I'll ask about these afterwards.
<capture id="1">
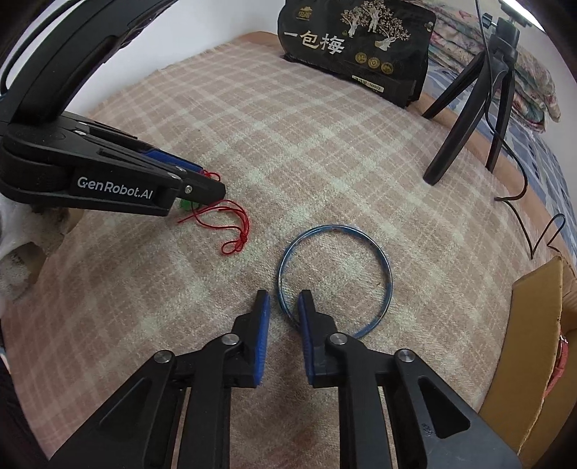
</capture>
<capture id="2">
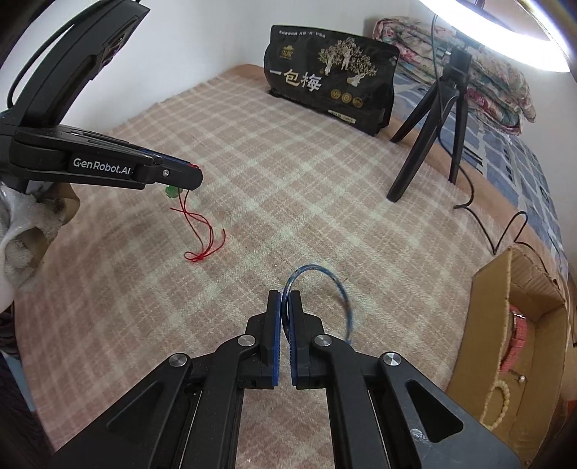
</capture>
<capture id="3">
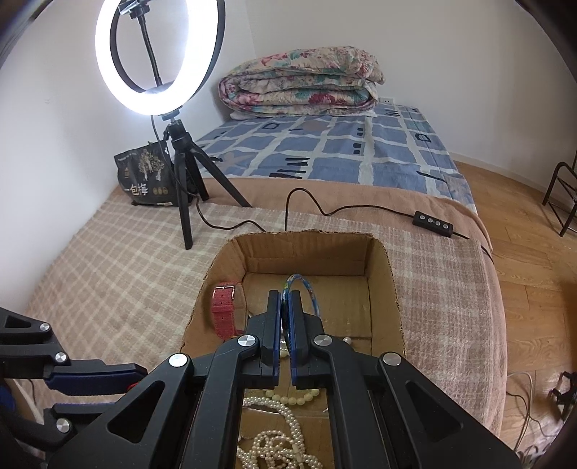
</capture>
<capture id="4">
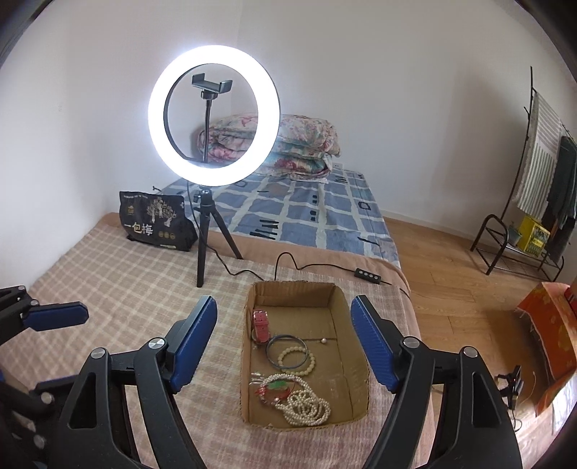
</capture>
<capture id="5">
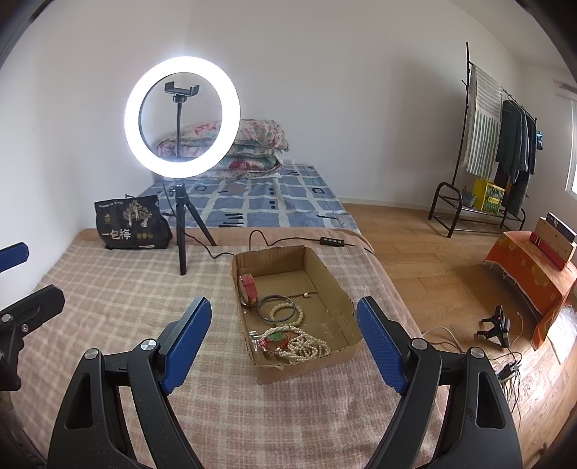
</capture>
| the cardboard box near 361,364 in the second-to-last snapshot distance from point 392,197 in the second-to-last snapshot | 153cm |
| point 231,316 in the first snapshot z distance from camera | 11cm |
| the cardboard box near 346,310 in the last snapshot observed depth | 35cm |
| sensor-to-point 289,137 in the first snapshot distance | 18cm |
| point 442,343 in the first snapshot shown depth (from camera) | 10cm |
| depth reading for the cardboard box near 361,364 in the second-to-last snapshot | 28cm |
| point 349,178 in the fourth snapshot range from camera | 130cm |
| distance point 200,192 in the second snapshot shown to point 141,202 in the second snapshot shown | 7cm |
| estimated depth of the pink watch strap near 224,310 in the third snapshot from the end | 18cm |
